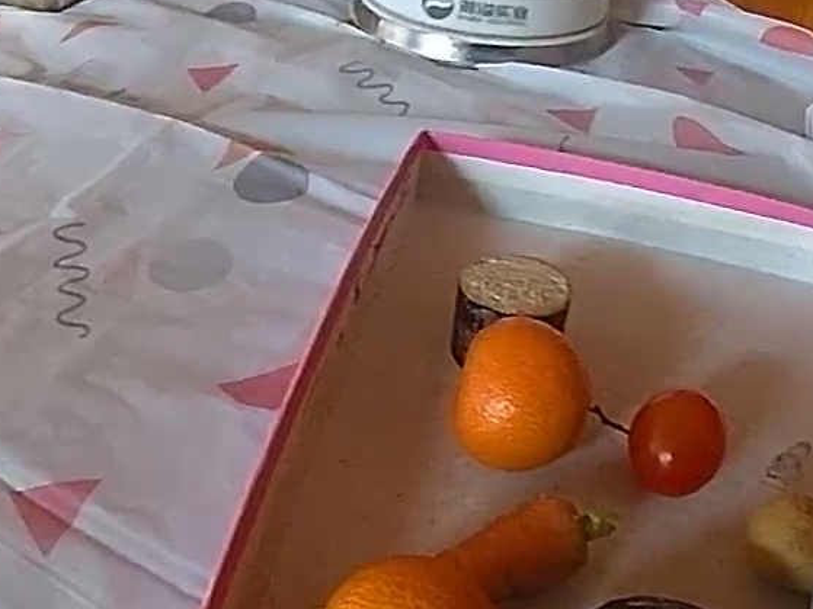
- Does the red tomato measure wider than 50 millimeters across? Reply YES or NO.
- NO
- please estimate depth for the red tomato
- 239 millimeters
